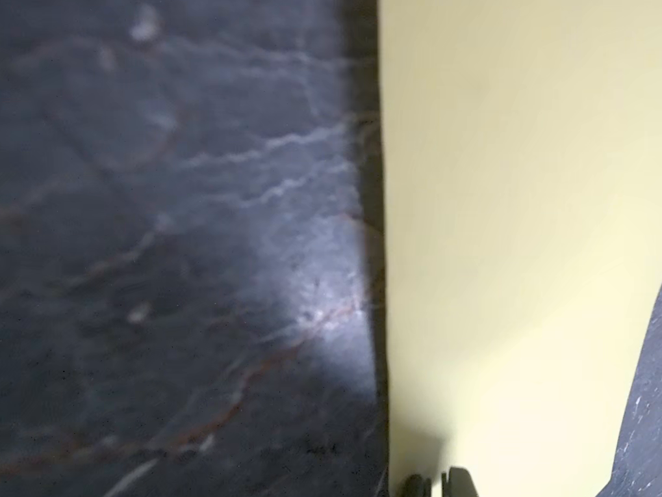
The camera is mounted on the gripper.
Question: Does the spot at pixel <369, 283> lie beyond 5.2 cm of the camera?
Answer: Yes.

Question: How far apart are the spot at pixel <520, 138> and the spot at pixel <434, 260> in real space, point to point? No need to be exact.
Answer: 2 cm.

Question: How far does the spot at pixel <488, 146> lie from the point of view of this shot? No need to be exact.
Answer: 6 cm.

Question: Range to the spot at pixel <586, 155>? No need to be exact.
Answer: 7 cm.

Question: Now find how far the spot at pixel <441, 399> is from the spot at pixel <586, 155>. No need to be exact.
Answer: 5 cm.

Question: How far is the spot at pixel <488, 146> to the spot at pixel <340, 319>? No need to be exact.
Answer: 3 cm.

